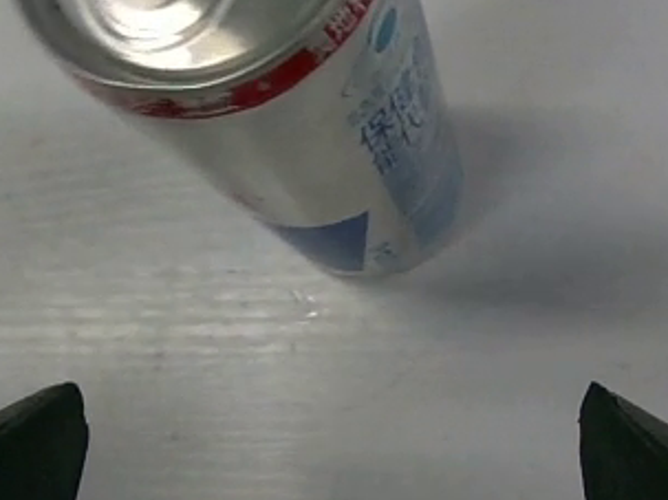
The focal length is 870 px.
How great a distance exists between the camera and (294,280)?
0.794 feet

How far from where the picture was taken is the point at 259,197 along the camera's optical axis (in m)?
0.15

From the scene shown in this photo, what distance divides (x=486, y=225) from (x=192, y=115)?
0.430 ft

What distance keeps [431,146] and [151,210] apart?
11.0 cm

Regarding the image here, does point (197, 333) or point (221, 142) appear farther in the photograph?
point (197, 333)

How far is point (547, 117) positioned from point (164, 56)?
146mm

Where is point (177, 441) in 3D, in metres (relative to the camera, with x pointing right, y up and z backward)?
(-0.044, -0.054, -0.240)

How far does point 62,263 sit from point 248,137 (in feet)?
0.50

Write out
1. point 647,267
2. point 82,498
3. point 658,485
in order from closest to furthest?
point 658,485 < point 647,267 < point 82,498

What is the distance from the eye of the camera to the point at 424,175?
0.587 feet

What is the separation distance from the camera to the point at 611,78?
9.20 inches

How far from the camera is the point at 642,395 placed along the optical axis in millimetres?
215

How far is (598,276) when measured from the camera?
0.22 m

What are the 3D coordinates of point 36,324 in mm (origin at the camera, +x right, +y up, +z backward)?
(-88, -22, -257)

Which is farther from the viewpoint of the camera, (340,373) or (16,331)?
(16,331)

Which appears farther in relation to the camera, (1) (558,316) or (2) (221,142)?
(1) (558,316)

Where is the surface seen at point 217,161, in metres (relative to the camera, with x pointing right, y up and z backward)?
(-0.018, 0.013, -0.135)

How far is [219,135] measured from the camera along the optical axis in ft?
0.41

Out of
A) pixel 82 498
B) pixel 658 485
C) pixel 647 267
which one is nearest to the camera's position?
pixel 658 485

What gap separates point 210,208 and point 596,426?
14.5 cm

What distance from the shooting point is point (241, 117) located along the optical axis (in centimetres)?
11.8

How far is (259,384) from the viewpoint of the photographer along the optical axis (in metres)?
0.24

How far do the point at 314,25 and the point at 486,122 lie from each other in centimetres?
13.8
